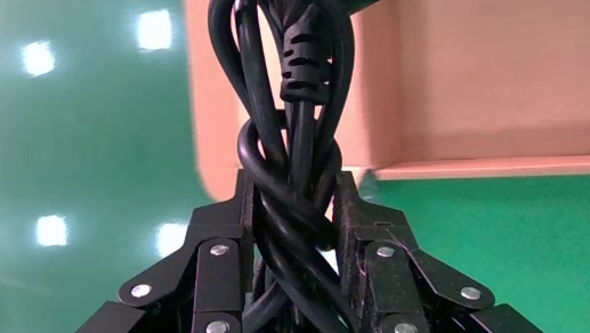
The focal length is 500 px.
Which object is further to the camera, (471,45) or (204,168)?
(204,168)

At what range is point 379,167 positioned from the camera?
381 mm

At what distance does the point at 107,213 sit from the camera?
0.602 m

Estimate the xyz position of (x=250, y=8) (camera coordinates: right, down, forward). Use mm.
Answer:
(-13, -46, 147)

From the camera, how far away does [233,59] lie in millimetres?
151

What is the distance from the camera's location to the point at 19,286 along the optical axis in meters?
0.728

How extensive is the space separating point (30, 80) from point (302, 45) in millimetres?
623

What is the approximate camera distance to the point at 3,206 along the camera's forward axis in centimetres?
72.3

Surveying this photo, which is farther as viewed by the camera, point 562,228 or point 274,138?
point 562,228

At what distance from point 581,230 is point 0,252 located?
0.772 meters

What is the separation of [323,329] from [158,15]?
18.03 inches

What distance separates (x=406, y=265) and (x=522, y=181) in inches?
11.26

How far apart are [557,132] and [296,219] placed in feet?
0.910

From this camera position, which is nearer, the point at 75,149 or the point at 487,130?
the point at 487,130

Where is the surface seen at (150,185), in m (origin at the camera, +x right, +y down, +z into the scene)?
(-0.166, 0.022, 0.559)

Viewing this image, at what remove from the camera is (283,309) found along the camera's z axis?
0.153 meters

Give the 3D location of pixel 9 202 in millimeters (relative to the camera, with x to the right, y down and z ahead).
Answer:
(-426, 54, 714)

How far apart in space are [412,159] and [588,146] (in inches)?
4.72

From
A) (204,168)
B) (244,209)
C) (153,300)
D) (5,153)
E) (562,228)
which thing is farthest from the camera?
(5,153)

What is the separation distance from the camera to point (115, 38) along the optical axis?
0.557 m

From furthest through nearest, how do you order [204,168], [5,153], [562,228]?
[5,153] → [204,168] → [562,228]

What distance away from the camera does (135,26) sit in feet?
1.772

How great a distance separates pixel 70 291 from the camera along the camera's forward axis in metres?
0.663
